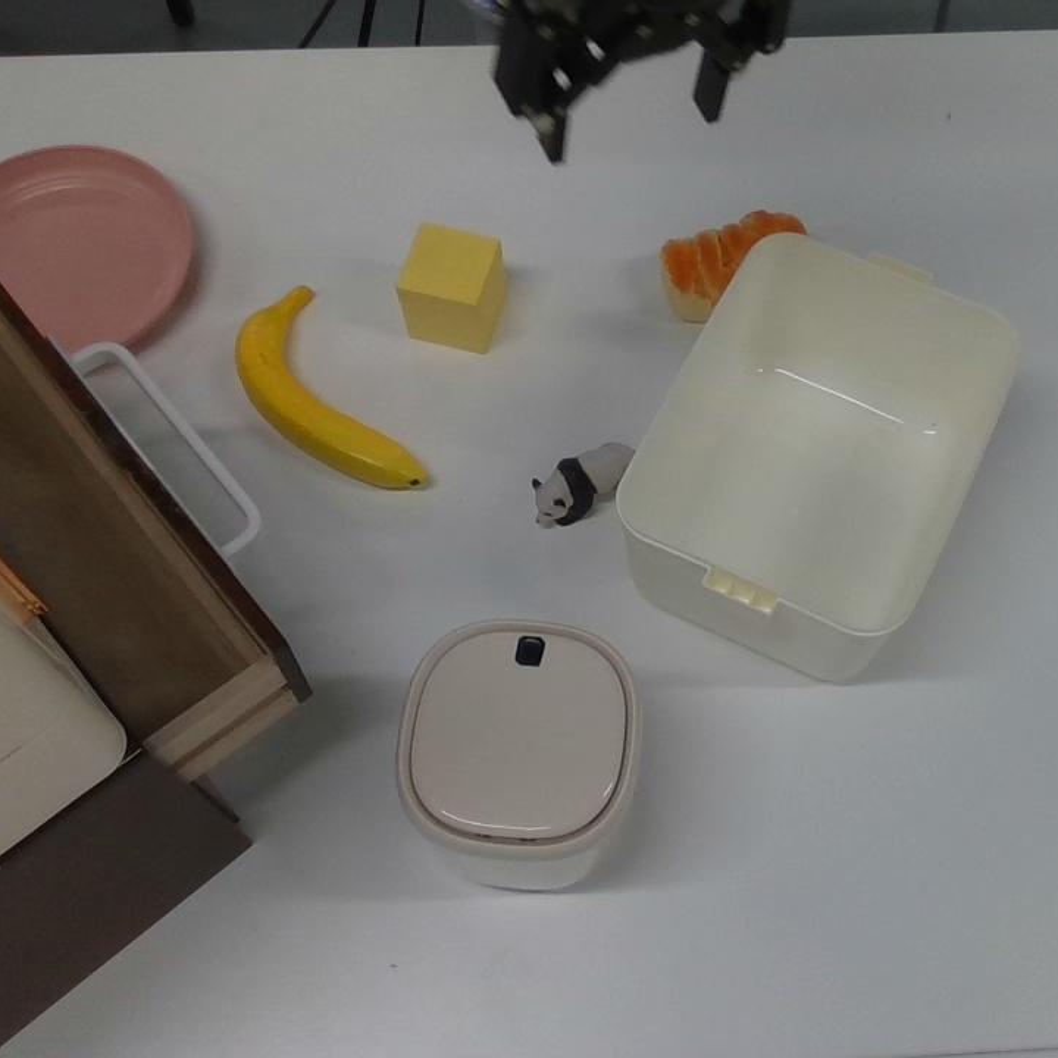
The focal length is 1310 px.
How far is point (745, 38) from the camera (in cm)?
67.4
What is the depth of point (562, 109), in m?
0.650
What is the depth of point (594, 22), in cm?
60.8
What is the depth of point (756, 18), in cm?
67.7
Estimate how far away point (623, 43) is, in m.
0.616
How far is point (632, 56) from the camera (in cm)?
63.9
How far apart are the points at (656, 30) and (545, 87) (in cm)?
6.0
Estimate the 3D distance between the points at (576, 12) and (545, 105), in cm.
5.3
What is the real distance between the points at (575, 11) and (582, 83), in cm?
3.6
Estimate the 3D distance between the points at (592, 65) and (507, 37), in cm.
4.2
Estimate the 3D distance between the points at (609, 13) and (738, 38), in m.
0.094
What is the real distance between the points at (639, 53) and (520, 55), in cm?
6.4
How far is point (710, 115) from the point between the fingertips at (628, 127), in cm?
4.5
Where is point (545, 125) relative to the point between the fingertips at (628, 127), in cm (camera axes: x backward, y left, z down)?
4.0, 4.1, 1.2
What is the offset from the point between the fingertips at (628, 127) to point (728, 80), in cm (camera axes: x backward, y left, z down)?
1.7, -5.3, -1.9
